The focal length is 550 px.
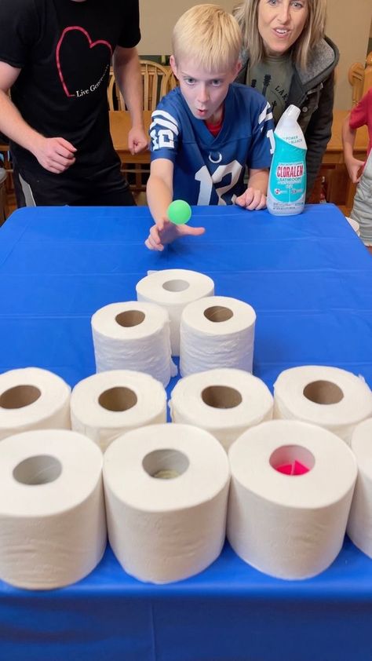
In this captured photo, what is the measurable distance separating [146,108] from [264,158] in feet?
6.89

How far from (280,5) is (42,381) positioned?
1.36m

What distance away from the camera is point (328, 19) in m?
3.74

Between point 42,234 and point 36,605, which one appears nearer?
point 36,605

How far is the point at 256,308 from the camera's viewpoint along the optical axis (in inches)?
42.9

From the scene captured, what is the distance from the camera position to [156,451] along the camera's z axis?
1.94 ft

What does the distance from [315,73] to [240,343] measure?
1.18 metres

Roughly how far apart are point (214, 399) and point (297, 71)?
133 centimetres

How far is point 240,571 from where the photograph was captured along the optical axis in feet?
1.90

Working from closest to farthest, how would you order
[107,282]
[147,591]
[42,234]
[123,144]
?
[147,591] → [107,282] → [42,234] → [123,144]

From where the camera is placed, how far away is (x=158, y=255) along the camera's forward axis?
1291 millimetres

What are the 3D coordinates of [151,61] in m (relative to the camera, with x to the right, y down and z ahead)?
(-0.22, -1.70, 3.47)

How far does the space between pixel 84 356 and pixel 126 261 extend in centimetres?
38

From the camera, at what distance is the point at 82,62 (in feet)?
5.34

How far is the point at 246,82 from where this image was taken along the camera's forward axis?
173 cm

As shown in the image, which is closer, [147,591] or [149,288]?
[147,591]

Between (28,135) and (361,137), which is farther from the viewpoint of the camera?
(361,137)

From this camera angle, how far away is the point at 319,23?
1.58 meters

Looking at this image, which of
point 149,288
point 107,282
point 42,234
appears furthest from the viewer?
point 42,234

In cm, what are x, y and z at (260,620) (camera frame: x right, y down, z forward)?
(8, 31, 59)

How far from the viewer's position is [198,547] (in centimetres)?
56

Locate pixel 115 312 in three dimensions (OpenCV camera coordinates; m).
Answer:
(-0.11, -0.03, 0.85)

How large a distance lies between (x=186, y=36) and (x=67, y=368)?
88cm
